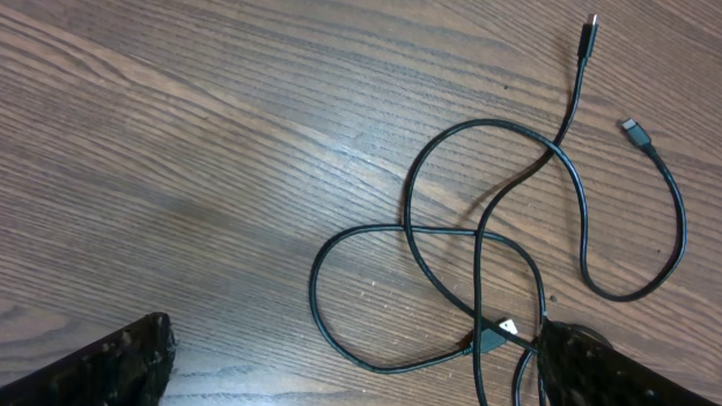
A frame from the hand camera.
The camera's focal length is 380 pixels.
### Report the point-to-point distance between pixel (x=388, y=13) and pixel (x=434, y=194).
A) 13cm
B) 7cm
A)

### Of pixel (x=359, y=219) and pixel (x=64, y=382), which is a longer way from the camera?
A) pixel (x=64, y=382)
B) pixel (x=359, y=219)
B)

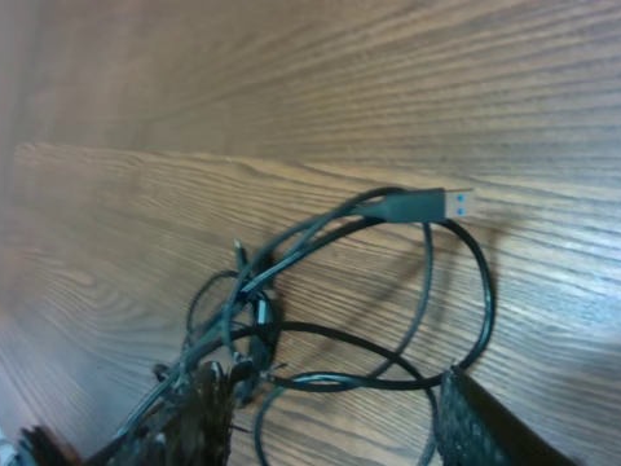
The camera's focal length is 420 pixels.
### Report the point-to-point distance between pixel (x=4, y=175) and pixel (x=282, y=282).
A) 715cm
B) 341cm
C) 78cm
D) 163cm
C)

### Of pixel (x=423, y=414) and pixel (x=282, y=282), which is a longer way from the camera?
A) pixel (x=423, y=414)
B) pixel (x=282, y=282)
B)

